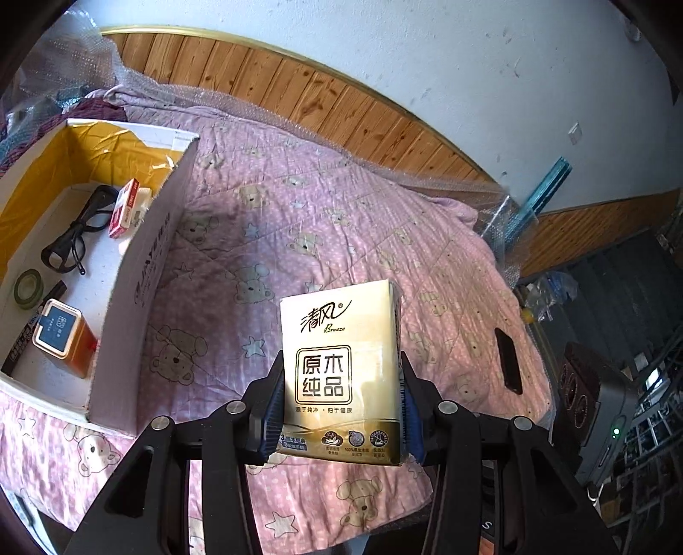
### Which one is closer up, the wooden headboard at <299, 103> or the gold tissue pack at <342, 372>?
the gold tissue pack

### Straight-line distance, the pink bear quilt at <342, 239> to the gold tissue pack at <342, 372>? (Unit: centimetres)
38 centimetres

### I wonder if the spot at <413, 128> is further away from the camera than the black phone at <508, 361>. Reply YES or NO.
YES

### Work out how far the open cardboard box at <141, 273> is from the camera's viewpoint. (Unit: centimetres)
16 centimetres

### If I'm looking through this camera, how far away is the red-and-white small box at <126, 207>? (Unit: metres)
0.22 metres

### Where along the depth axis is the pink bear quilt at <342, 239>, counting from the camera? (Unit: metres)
0.46 metres

